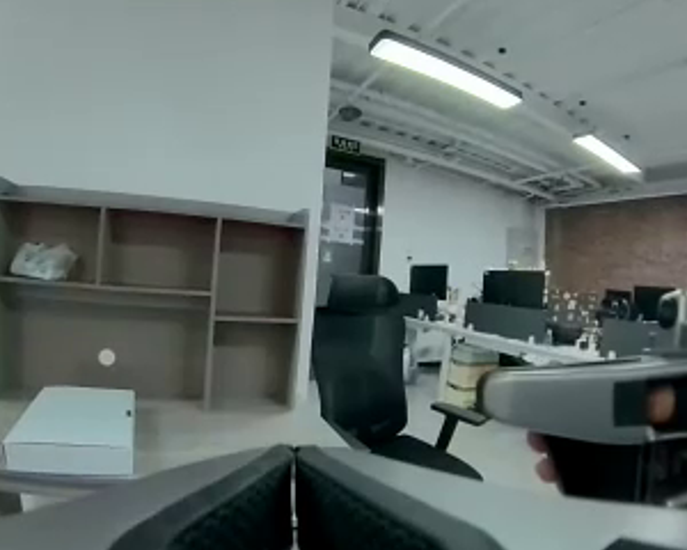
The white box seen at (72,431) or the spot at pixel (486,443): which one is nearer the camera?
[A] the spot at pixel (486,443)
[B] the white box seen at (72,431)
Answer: B
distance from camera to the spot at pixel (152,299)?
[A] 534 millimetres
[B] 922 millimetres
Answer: B
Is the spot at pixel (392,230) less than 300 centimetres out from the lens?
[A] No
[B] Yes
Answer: A
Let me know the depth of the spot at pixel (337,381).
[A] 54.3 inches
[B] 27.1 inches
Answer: A
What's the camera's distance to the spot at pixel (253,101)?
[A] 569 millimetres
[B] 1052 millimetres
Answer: B
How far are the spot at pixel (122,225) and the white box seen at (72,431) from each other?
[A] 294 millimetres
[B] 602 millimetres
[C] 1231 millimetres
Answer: B
